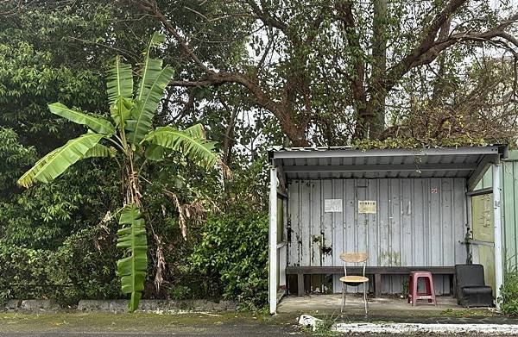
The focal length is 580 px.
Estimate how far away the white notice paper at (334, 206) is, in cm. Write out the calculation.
Edges: (324, 205), (342, 205)
Physical size ≈ 34.9 cm
Size in the image = 342 - 324 = 18 px
Depth = focal length * physical size / size in the image = 580 * 34.9 / 18 = 1124.6 cm
